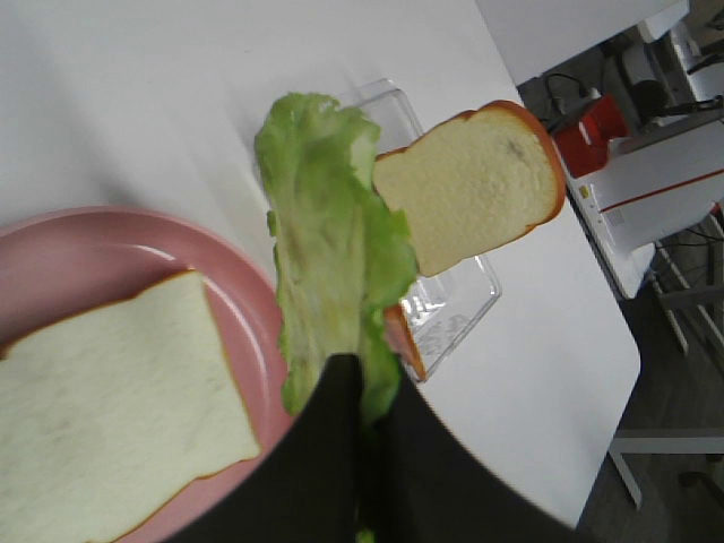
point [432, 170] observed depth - 41.7cm.
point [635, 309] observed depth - 248.9cm.
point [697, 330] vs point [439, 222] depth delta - 246.2cm.
